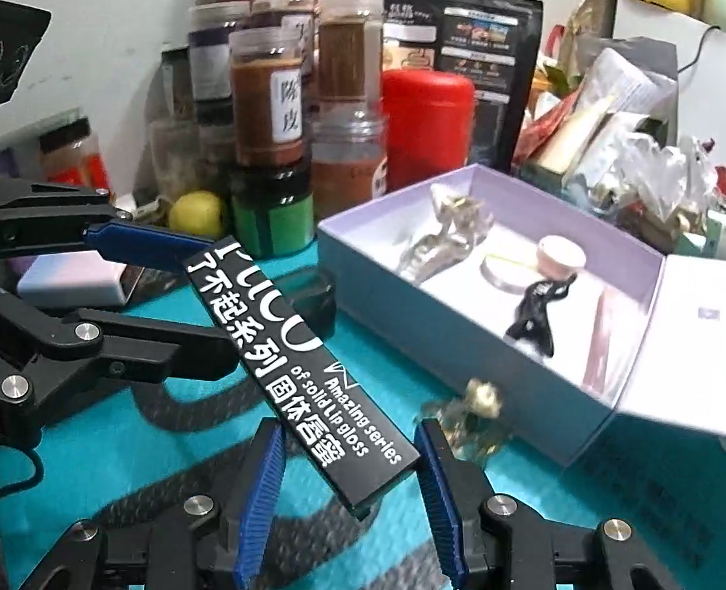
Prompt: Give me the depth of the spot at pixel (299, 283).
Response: 24.9 centimetres from the camera.

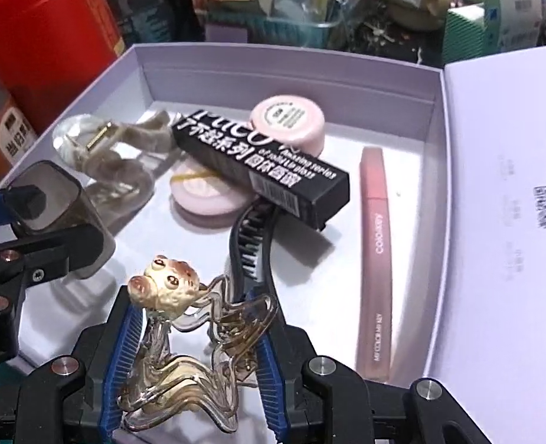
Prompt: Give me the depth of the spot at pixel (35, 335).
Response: 16.6 centimetres from the camera.

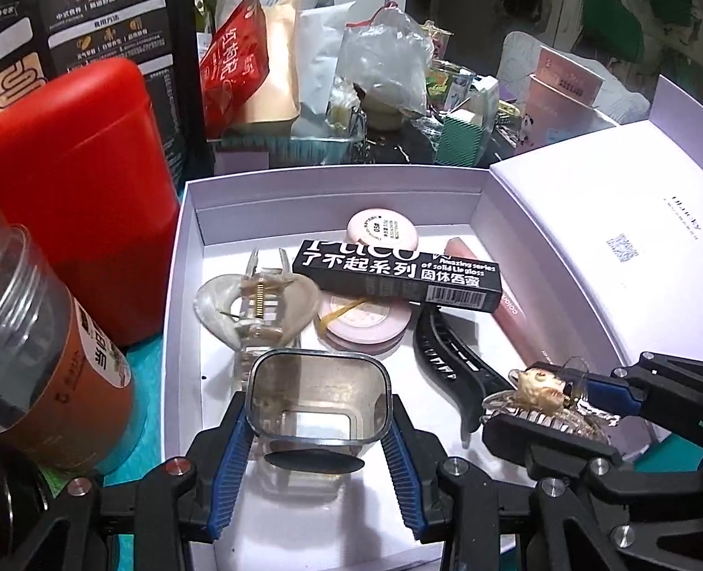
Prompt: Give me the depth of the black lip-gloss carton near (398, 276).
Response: 18.2 centimetres from the camera.

